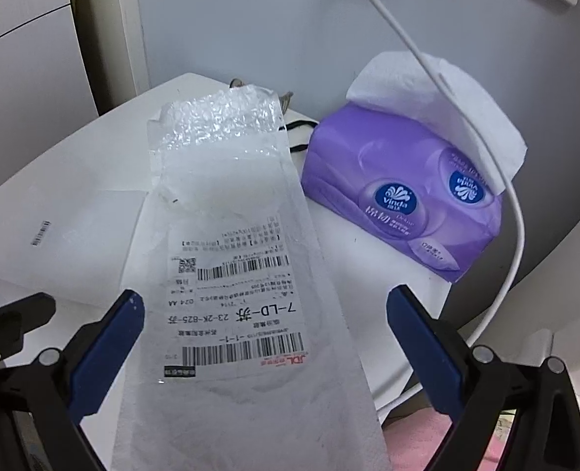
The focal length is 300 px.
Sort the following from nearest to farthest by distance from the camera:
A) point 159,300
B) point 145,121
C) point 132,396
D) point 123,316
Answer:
point 123,316
point 132,396
point 159,300
point 145,121

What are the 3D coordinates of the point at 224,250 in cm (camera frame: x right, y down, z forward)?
(-3.8, 0.9, 17.5)

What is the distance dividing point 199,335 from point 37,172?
24.1cm

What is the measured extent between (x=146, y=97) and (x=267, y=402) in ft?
1.111

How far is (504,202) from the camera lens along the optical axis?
227 millimetres

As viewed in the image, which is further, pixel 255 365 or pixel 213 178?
pixel 213 178

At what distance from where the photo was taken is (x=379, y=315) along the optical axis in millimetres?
171

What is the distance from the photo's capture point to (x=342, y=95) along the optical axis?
26.4cm

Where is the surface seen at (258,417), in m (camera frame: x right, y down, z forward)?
(-0.011, 0.075, 0.107)

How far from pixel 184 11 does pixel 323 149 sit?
0.924 ft

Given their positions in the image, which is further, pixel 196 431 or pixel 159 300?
pixel 159 300

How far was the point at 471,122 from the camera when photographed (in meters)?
0.123

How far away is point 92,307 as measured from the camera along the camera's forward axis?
15.2cm

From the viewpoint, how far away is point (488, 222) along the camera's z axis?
14.4 cm

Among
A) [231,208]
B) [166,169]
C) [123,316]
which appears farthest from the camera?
[166,169]

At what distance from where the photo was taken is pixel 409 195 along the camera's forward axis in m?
0.163

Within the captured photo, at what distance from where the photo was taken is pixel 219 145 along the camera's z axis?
21.8cm

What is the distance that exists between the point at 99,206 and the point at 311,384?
0.630 feet

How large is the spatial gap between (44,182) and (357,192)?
26.7 centimetres

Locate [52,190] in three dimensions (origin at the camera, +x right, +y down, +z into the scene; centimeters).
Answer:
(-20.4, -3.4, 20.0)

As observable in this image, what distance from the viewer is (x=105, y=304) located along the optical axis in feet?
0.510

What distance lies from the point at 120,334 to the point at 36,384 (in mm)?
38

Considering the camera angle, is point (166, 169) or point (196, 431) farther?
point (166, 169)
